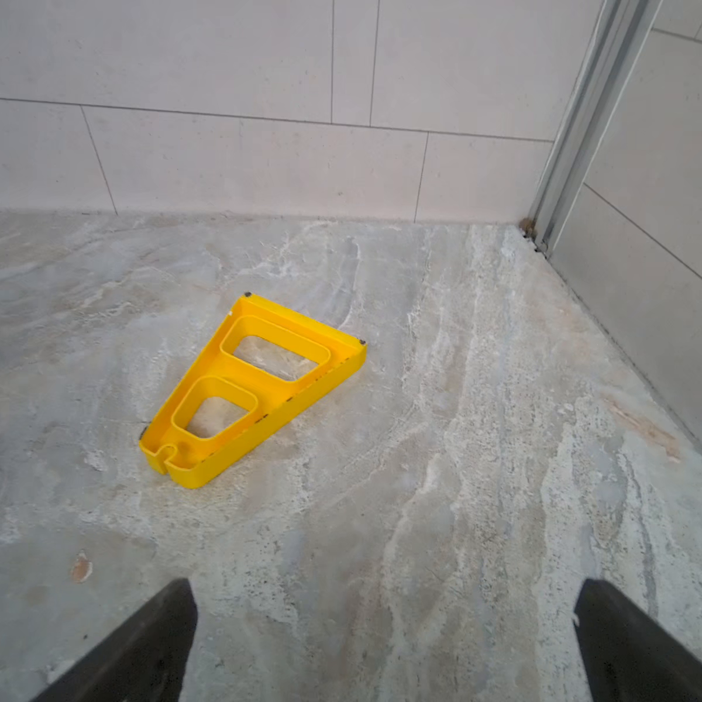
Aligning the TCP with the yellow plastic triangle requires a shift to the left.
